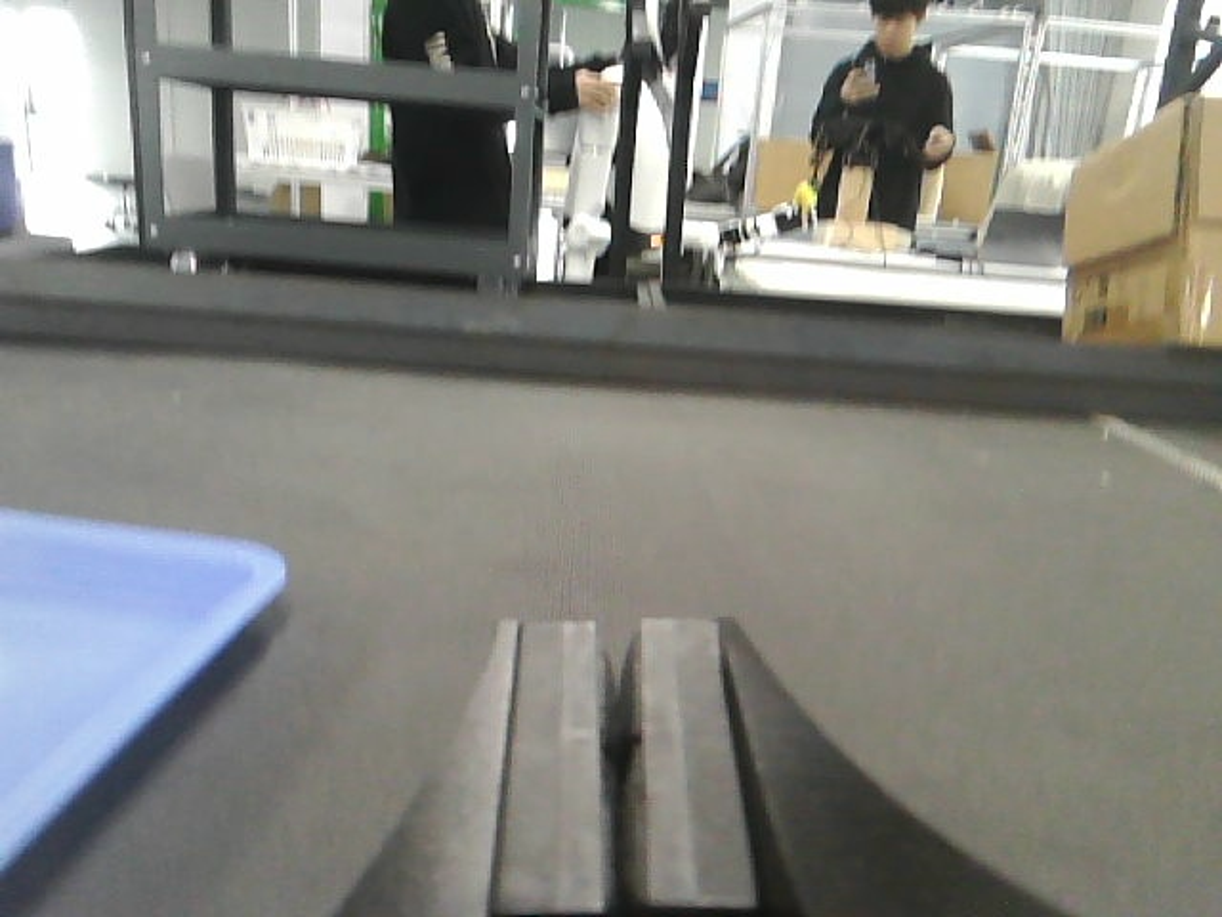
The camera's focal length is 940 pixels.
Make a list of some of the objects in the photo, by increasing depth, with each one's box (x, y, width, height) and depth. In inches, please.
blue plastic tray: [0, 508, 284, 361], 17.6 in
brown cardboard box: [1064, 97, 158, 249], 40.0 in

